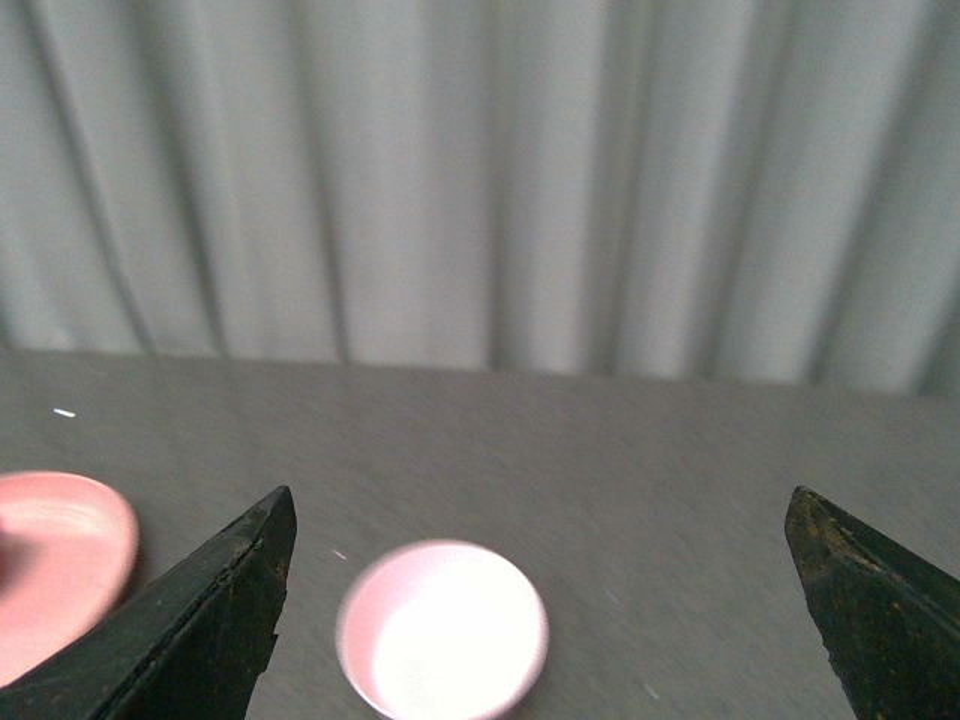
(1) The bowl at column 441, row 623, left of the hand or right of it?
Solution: left
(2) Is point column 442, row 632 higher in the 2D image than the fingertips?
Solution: no
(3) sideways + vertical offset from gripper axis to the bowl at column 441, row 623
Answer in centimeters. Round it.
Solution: left: 4 centimeters / down: 29 centimeters
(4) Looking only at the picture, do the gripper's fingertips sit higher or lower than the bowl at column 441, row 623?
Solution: higher
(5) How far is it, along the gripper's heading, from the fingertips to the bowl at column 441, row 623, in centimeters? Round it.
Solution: about 19 centimeters
